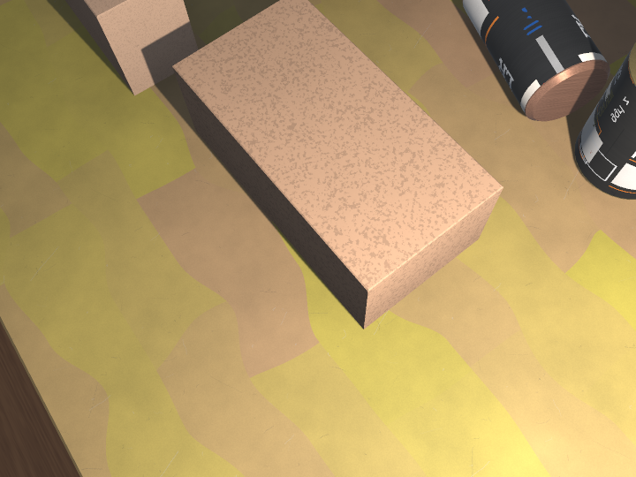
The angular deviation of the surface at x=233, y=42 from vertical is 90°.
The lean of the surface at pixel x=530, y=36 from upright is 55°.
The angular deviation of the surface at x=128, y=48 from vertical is 0°.
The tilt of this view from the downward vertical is 24°.
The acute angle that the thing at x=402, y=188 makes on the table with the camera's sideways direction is 52°.
